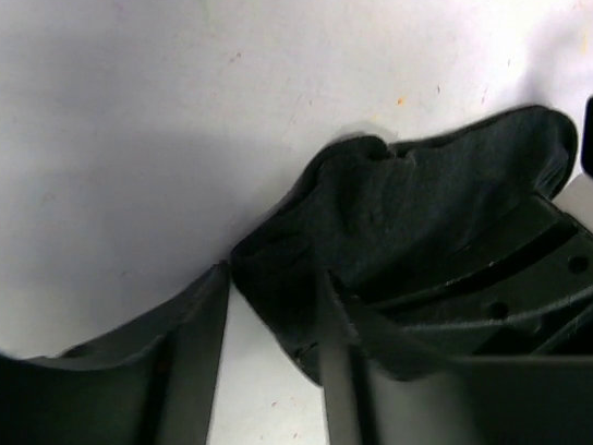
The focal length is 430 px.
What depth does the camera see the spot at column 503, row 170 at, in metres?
around 0.217 metres
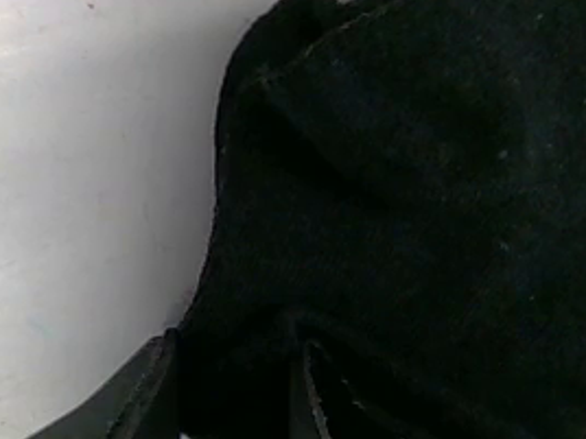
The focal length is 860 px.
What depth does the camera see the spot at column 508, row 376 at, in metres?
around 0.165 metres
